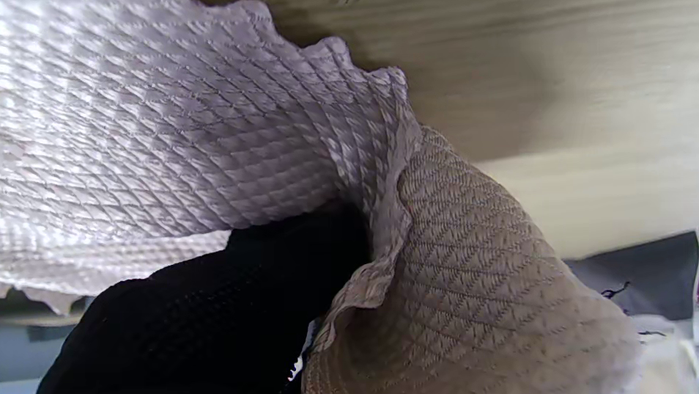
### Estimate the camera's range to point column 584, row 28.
8.0 cm

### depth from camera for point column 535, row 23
7.6 cm

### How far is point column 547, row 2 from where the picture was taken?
7.1 cm

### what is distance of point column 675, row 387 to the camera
55.6 cm

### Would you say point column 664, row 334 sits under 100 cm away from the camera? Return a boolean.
True

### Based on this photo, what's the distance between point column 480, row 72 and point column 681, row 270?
66.4 cm

